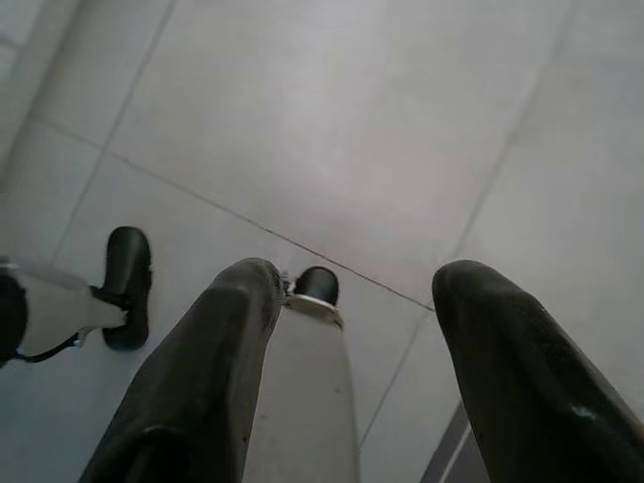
please estimate depth for pixel 390,52
Answer in cm. No need to be exact. Reply in plain English.
Answer:
Relative to the camera, pixel 390,52 sits at a depth of 59 centimetres.
the depth at pixel 18,134? Answer in cm. No need to be exact. Reply in plain English.
Answer:
From the lens, pixel 18,134 is about 62 centimetres away.
How much farther from the camera is pixel 472,232 than pixel 91,310? Answer in cm. No need to be exact. Reply in plain English.
Answer:
Behind pixel 91,310, at a greater camera distance, sits pixel 472,232, by 10 centimetres.
